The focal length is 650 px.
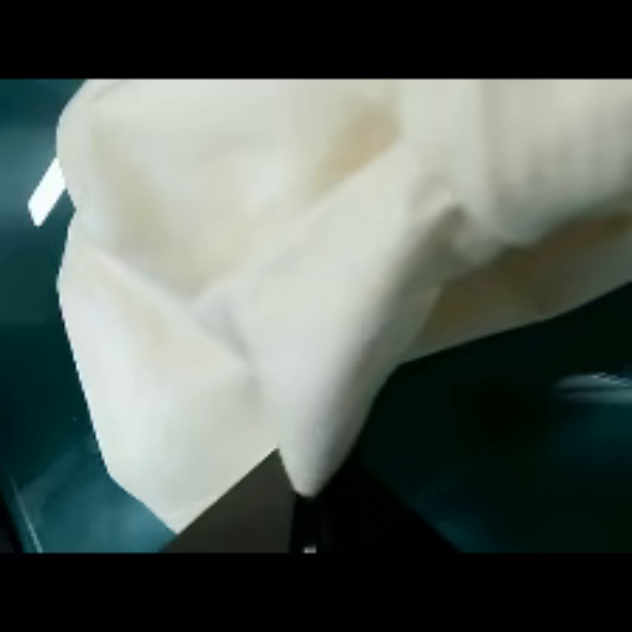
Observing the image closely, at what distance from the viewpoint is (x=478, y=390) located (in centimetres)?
16.2

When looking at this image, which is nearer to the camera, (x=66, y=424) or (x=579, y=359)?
(x=579, y=359)

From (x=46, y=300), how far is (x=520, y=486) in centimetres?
22.6

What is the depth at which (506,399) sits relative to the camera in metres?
0.158

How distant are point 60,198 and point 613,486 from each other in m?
0.235

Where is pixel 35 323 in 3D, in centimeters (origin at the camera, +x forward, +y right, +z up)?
(31.1, -11.5, 1.4)

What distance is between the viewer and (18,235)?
30.8cm

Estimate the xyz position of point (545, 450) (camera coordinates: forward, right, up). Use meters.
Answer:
(0.153, 0.064, -0.023)

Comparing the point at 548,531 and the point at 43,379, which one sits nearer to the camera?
the point at 548,531

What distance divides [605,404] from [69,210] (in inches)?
8.69

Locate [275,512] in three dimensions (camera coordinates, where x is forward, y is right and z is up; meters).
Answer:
(0.119, 0.000, -0.030)

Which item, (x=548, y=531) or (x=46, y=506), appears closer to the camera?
(x=548, y=531)

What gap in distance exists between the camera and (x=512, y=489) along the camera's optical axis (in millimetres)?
160

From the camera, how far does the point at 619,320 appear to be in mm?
138

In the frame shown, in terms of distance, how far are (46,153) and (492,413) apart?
220 millimetres

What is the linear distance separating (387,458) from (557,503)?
4.6 cm

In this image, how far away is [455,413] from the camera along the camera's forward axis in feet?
0.549

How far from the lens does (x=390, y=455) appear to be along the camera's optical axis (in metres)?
0.182

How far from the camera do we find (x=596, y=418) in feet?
0.474

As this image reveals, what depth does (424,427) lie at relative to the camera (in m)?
0.174

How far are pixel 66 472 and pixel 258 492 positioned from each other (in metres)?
0.213
